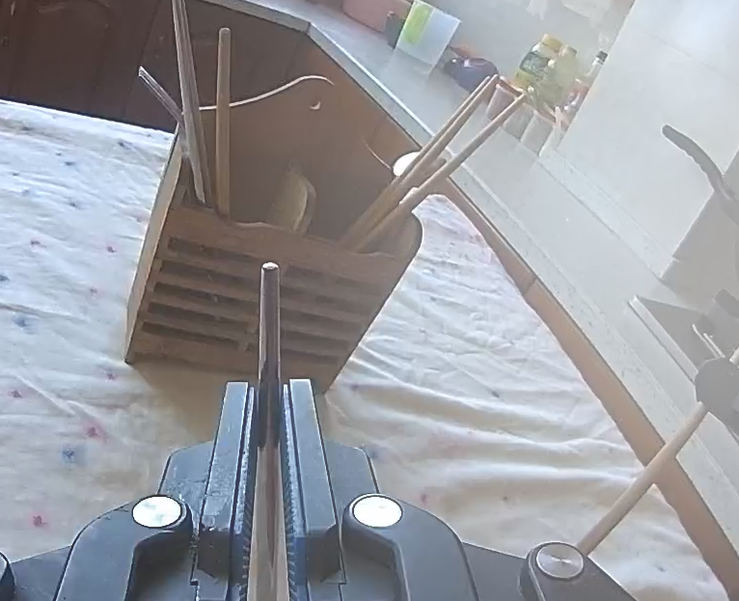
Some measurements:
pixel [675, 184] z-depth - 87cm.
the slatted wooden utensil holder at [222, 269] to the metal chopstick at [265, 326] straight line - 19cm.
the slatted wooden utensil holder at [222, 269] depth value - 32cm.
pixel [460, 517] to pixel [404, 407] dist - 10cm.
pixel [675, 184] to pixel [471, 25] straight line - 102cm.
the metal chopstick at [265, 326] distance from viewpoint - 14cm.
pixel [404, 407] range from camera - 43cm.
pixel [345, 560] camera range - 7cm.
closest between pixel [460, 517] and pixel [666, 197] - Pixel [460, 517].
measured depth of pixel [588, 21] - 128cm.
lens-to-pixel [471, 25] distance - 164cm.
